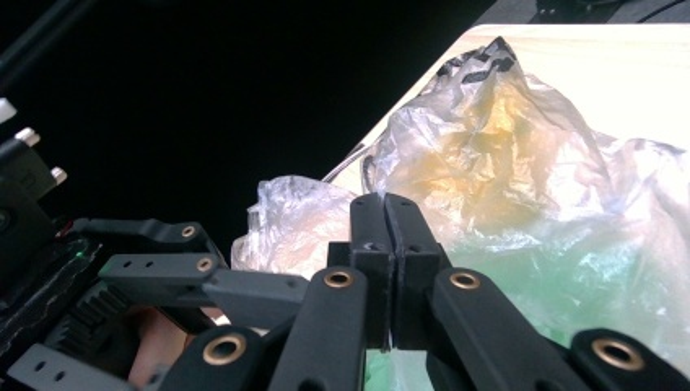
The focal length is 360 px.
Prompt: Out of the surface at (x=77, y=209) and the surface at (x=617, y=21), which one is the farther away?
Response: Between the surface at (x=77, y=209) and the surface at (x=617, y=21), the greater distance from the camera belongs to the surface at (x=617, y=21).

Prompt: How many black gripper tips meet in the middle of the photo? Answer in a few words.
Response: Two gripper tips.

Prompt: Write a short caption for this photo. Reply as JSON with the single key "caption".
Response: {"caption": "A black robot gripper in front of crumpled, see-through plastic on a pale wooden table"}

Prompt: Based on this photo, what's the distance between the bag at (x=489, y=147) and the surface at (x=576, y=238)?
Response: The vector from the bag at (x=489, y=147) to the surface at (x=576, y=238) has a length of 0.055 m.

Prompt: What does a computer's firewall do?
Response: It monitors network traffic and blocks connections that its rules don't allow.

Prompt: Please give distance of the surface at (x=617, y=21) from the surface at (x=266, y=323).
Response: The surface at (x=266, y=323) lies at a distance from the surface at (x=617, y=21) of about 1.659 m.

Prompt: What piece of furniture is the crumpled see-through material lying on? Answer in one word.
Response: Table

Prompt: When you look at this picture and think about how far things are from the camera, which would you say is nearer, the surface at (x=266, y=323) or the surface at (x=449, y=206)?
Response: Measured from the camera, the closer of the surface at (x=266, y=323) and the surface at (x=449, y=206) is the surface at (x=266, y=323).

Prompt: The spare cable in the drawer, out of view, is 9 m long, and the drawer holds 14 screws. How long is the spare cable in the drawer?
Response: The spare cable is 9 m long.

